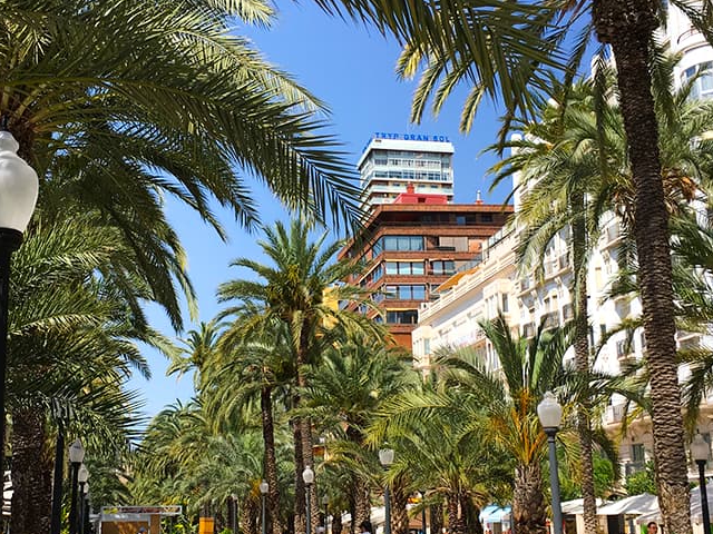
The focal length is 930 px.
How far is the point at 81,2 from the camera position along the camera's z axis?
7.75 meters

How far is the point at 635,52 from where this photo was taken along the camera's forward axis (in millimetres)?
14699

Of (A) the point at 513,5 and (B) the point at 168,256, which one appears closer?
(A) the point at 513,5

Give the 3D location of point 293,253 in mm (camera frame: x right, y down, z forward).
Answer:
(-2396, -521, 35408)

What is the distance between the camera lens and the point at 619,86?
14.9m

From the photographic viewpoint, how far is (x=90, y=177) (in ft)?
51.2

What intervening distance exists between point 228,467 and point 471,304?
76.7 feet

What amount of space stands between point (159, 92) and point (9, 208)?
10.9 feet

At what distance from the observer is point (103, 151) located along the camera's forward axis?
13342 millimetres

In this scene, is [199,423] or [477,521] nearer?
[477,521]

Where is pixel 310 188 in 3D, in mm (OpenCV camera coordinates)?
(-426, -717, 8576)

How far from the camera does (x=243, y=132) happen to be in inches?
325

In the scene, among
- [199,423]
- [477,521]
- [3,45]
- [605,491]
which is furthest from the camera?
[199,423]

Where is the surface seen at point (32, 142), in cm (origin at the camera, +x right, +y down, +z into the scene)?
(-434, -167, 1243)

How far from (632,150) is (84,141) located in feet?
27.2

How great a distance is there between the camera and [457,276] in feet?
262

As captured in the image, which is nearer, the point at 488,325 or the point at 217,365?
the point at 488,325

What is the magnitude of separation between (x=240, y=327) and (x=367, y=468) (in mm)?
10457

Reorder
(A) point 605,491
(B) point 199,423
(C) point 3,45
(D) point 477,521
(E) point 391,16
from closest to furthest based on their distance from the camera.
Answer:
1. (E) point 391,16
2. (C) point 3,45
3. (D) point 477,521
4. (A) point 605,491
5. (B) point 199,423

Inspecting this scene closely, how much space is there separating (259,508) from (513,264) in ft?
70.8

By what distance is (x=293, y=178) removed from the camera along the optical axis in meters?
8.41

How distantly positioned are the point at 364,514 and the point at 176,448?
3151cm

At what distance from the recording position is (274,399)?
143 feet
